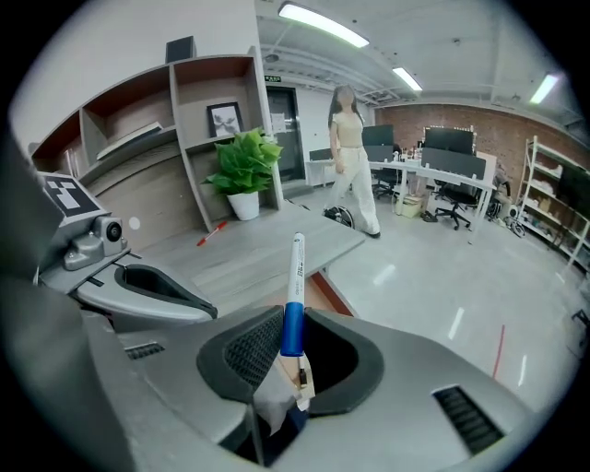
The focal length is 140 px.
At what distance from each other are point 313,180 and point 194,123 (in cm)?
349.7

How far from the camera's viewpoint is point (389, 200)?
2.396 metres

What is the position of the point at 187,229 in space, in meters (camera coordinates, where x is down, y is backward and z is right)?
(-0.025, -0.497, -0.444)

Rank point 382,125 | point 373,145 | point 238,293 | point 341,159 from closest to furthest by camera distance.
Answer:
1. point 238,293
2. point 341,159
3. point 382,125
4. point 373,145

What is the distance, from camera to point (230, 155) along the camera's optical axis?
1.064 feet

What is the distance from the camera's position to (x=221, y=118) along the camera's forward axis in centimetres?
37.0

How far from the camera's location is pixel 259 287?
8.51 inches

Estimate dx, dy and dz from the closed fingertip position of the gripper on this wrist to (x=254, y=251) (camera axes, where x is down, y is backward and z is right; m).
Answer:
(-0.017, -0.200, -0.083)

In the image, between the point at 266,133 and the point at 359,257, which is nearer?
the point at 266,133

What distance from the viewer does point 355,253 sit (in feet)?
4.277

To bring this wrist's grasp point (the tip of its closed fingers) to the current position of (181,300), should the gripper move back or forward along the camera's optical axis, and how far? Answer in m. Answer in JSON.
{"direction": "back", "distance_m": 0.022}

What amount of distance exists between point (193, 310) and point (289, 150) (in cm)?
356.3

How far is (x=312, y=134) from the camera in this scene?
305.2cm

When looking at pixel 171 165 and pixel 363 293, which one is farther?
pixel 363 293

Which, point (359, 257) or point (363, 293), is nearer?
point (363, 293)

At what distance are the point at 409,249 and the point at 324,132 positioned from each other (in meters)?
3.466

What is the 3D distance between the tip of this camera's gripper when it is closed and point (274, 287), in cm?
11.3

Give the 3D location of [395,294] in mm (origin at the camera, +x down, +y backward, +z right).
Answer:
(445, -862, 758)

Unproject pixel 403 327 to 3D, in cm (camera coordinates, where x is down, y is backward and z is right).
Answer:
(58.9, -65.5, 69.1)

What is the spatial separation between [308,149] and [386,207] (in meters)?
2.342

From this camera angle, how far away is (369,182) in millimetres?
1364

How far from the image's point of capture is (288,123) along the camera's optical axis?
2.717m

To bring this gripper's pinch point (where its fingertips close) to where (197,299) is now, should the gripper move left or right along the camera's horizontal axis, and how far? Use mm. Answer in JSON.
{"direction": "left", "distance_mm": 74}

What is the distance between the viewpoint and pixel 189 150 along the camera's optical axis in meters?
0.314

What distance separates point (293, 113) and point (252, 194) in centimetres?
349.7

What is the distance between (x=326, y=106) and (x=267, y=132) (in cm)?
404.8

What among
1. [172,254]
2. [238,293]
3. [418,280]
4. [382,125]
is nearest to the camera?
[238,293]
